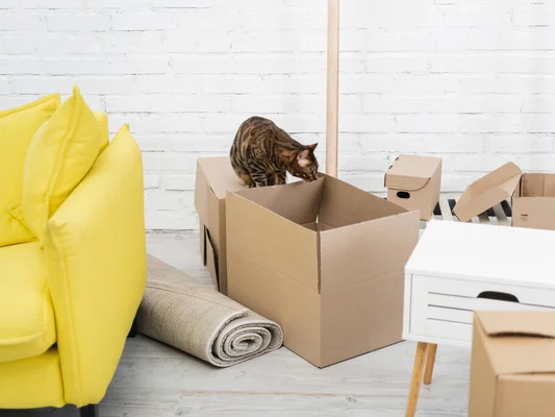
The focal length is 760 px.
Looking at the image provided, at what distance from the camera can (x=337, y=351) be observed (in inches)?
78.9

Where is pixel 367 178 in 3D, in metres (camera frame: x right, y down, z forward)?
(0.35, -0.12, 3.02)

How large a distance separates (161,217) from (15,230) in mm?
1212

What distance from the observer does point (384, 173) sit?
2.96 metres

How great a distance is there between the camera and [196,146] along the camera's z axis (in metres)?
3.00

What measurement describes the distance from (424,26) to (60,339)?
1.88 m

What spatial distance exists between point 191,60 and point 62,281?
158 centimetres

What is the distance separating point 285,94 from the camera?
2.94 m

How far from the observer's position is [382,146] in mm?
2985

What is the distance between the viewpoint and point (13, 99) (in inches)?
117

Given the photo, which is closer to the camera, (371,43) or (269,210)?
(269,210)

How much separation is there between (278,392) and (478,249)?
2.04ft

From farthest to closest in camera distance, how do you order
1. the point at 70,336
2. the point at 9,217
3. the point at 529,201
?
the point at 529,201, the point at 9,217, the point at 70,336

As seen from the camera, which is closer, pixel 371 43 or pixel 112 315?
pixel 112 315

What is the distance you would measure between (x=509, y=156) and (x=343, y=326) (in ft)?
4.37

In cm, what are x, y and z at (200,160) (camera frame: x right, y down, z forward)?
(-27, -17, 268)

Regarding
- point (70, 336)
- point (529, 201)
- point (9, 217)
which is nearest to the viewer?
point (70, 336)

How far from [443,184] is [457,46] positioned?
1.74 ft

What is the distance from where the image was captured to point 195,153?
3.01m

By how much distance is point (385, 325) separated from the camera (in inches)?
81.7

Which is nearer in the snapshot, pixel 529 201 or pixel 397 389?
pixel 397 389

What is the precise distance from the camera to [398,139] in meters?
2.97

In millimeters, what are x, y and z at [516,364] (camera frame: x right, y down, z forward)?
(379, 247, 1213)
